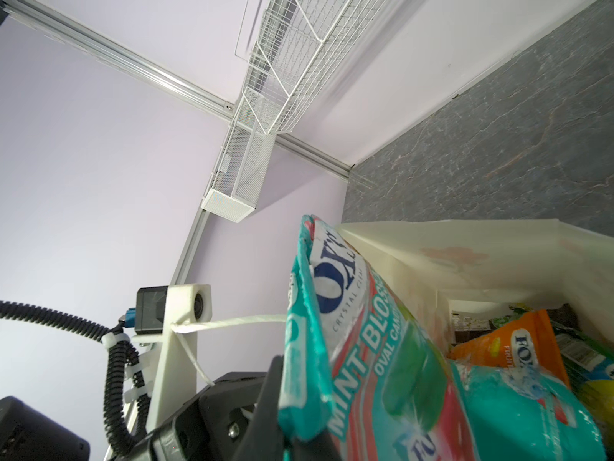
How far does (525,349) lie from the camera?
215 mm

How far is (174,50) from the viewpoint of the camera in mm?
585

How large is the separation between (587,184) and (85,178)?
85.3 cm

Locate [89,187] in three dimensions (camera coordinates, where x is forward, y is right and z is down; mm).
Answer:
(546, -495, -92)

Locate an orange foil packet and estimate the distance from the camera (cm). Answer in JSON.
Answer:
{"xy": [504, 343], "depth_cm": 23.1}

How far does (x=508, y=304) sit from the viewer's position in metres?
0.299

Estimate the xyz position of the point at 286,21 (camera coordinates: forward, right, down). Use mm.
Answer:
(472, -40, -369)

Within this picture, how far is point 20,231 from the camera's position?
1.579 feet

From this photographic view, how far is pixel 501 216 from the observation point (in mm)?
385

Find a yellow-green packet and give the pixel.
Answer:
(607, 398)

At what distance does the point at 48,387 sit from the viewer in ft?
1.525

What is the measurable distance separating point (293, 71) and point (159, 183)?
406 mm

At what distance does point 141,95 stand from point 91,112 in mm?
122

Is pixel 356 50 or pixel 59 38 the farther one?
pixel 59 38

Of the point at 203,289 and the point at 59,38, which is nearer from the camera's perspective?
the point at 203,289

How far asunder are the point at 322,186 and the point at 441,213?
419mm

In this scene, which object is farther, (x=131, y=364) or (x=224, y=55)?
(x=224, y=55)

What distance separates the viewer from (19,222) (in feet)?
1.585

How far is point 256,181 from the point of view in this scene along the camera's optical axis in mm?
561
